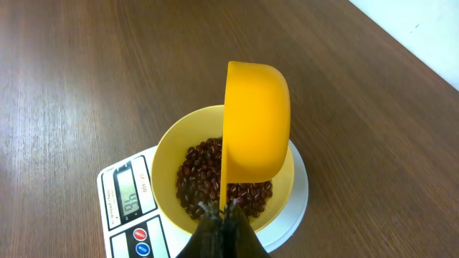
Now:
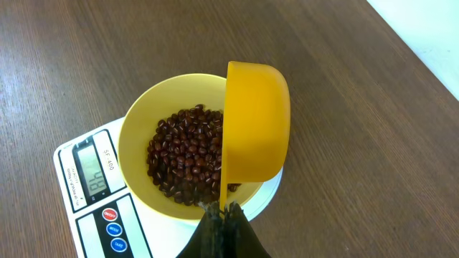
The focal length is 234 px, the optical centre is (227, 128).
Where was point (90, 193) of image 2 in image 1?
[124, 213]
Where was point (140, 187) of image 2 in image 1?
[169, 208]
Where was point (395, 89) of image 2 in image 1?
[430, 120]
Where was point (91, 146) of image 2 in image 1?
[129, 170]
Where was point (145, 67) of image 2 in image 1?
[180, 102]
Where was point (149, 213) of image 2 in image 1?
[175, 232]
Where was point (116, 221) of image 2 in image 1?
[145, 241]
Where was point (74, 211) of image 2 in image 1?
[109, 229]
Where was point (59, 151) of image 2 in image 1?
[102, 174]
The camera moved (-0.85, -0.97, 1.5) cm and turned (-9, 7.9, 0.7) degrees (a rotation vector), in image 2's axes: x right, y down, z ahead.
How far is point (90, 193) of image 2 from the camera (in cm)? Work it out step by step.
Match in image 1: (124, 213)
Lens distortion: small
Corrected for the turn = (124, 213) rotated by (9, -7.9, -0.7) degrees = (89, 179)
Parallax in y = 179 - 193 = -14 px
Pixels from centre = 179 - 128 = 51 px
Depth = (focal length * move down - pixels from centre * move ahead) / parallax = (234 * (-0.97) - 51 * 1.5) / (-14) = (-226.98 - 76.5) / (-14) = -303.48 / (-14) = 21.7 cm
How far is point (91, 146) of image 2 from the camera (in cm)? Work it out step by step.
Match in image 1: (129, 170)
Lens distortion: small
Corrected for the turn = (129, 170) rotated by (9, -7.9, -0.7) degrees = (91, 136)
Parallax in y = 136 - 146 = -10 px
Pixels from centre = 136 - 128 = 8 px
Depth = (focal length * move down - pixels from centre * move ahead) / parallax = (234 * (-0.97) - 8 * 1.5) / (-10) = (-226.98 - 12) / (-10) = -238.98 / (-10) = 23.9 cm
